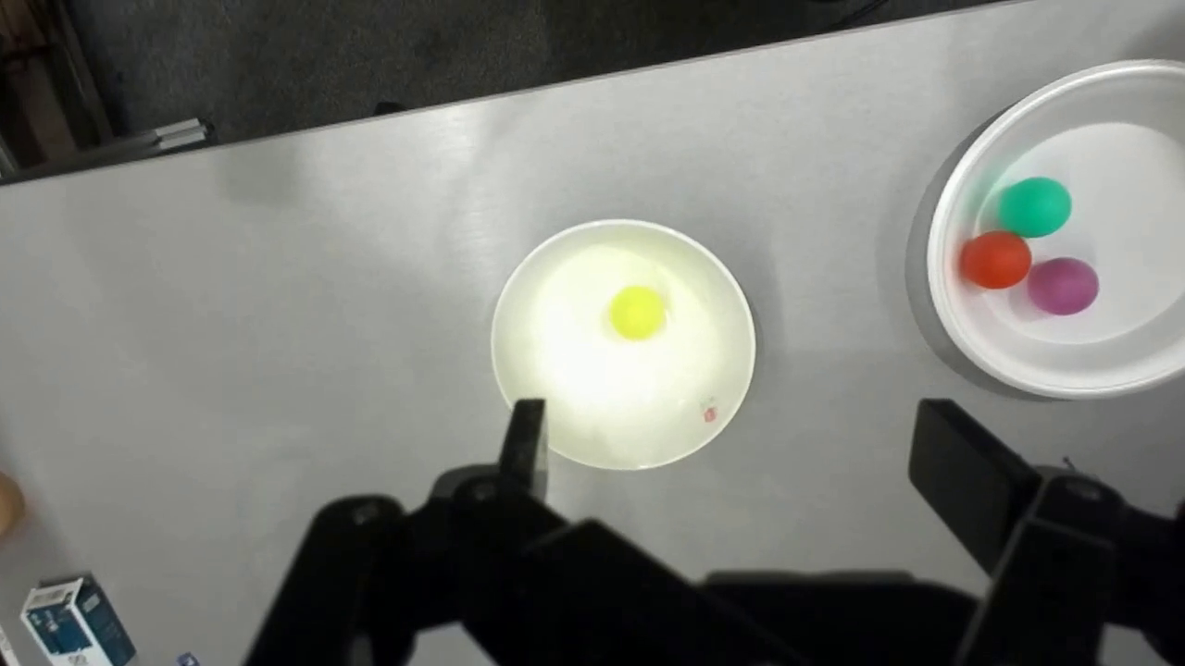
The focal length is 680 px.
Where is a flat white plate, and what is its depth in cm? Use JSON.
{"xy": [1134, 213], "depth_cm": 46.3}
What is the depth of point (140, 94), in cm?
129.6
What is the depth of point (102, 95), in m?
1.285
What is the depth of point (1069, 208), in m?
0.434
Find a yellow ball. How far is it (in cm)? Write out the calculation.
Location: (638, 313)
Edges: (608, 313), (665, 313)
Size in pixels = 665 − 608 = 57 px
Actual size ≈ 4.1 cm
Depth = focal length × actual size ÷ size in pixels = 680 × 4.1 ÷ 57 = 48.9 cm
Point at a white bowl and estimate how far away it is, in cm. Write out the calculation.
Location: (592, 435)
Edges: (532, 250), (715, 437)
Size in pixels = √((715 − 532)² + (437 − 250)²) = 262 px
Actual size ≈ 17.7 cm
Depth = focal length × actual size ÷ size in pixels = 680 × 17.7 ÷ 262 = 45.9 cm
